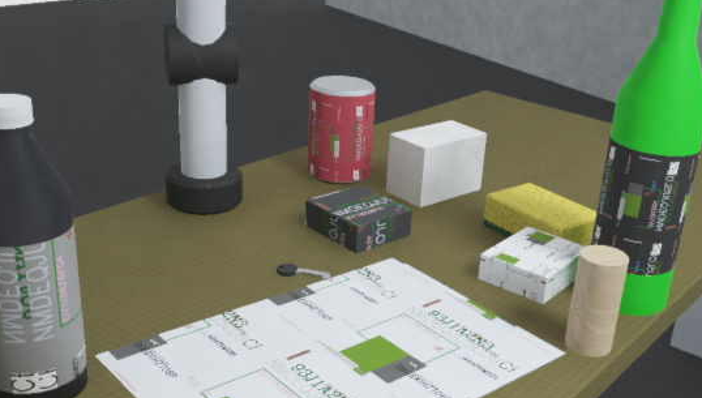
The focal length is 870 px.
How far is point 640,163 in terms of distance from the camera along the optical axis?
0.70 m

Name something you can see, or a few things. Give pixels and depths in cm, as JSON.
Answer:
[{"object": "bottle", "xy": [22, 264], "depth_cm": 55.6}, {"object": "box", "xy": [435, 162], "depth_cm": 94.5}]

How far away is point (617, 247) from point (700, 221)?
0.913 ft

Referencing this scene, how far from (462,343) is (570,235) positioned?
0.21 metres

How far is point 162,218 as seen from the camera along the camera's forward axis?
896mm

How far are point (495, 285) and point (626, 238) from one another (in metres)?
0.13

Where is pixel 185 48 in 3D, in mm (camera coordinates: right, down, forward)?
(-155, -142, 848)

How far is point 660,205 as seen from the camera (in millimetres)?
710

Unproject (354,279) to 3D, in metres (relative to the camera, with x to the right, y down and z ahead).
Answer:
(0.003, 0.073, 0.790)

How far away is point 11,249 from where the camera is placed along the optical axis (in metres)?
0.55

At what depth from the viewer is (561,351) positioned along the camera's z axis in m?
0.69

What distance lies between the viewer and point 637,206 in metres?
0.71

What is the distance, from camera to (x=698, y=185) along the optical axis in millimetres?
1065

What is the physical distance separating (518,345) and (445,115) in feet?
2.09

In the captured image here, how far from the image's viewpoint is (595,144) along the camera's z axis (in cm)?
119.8
